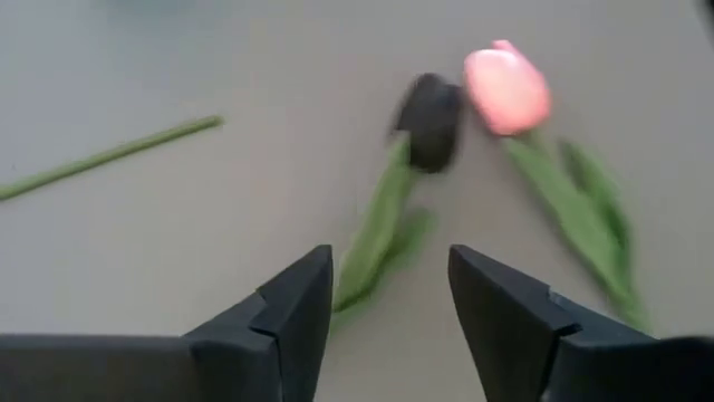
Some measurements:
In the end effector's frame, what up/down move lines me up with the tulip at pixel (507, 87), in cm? 5 centimetres up
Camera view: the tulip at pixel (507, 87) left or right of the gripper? right
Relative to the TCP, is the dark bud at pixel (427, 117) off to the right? yes
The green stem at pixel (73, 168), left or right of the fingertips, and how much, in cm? 15 centimetres to the left
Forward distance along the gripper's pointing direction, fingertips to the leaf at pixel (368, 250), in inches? 2 inches
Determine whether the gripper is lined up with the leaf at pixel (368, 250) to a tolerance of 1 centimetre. no
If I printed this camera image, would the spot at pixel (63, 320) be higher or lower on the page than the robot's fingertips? lower
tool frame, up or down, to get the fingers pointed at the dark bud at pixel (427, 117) up
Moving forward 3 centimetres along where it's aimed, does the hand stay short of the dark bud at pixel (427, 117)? yes
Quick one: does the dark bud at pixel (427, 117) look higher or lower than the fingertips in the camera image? higher
